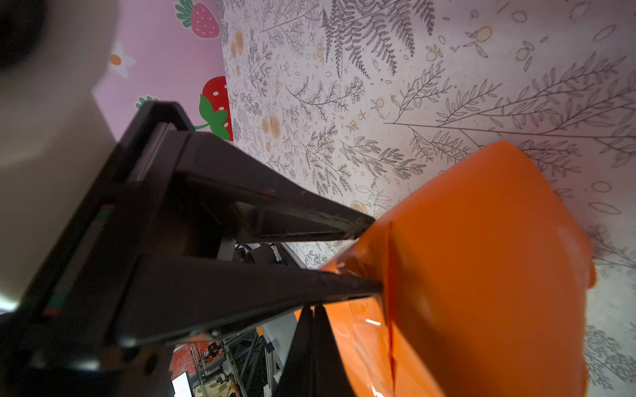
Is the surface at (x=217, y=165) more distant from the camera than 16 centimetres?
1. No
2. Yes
1
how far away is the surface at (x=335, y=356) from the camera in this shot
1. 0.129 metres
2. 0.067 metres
2
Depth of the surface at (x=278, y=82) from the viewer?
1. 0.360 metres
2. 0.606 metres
1
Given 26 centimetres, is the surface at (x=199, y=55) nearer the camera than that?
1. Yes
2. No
2
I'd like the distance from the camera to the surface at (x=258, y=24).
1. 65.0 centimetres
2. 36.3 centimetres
2
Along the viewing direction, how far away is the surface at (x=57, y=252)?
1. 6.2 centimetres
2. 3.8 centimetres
1
